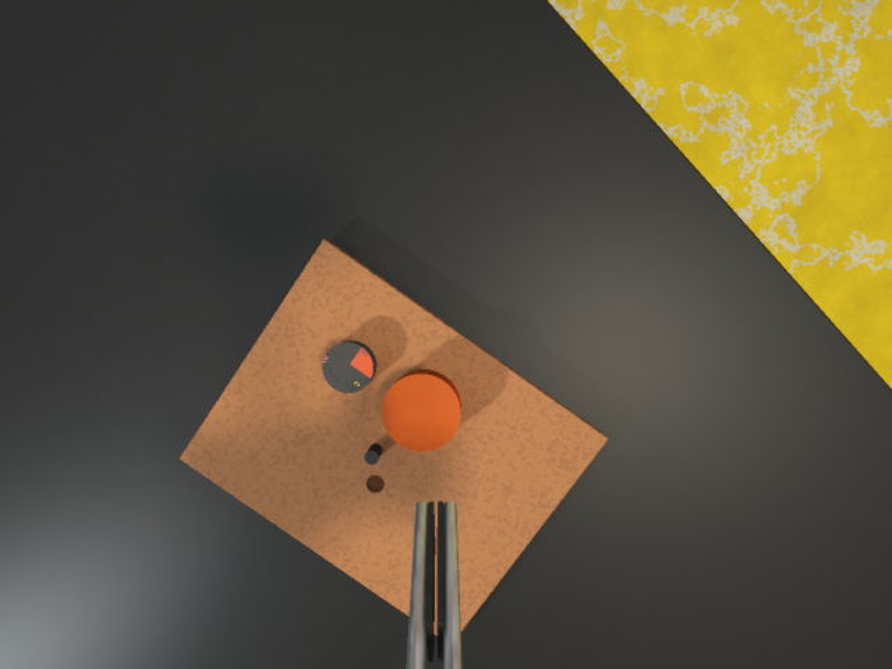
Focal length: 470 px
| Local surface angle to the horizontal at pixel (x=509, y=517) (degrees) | 0 |
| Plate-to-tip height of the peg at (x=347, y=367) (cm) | 1.0 |
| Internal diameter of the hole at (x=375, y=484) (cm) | 1.0 |
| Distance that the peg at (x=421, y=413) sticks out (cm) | 1.4 |
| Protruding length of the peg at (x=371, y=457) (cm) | 1.2 |
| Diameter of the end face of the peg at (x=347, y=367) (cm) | 2.6 |
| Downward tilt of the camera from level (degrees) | 84 |
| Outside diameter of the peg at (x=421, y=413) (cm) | 3.9 |
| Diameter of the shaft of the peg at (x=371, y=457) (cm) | 0.7 |
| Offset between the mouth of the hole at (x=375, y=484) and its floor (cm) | 0.4 |
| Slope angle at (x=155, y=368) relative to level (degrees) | 0 |
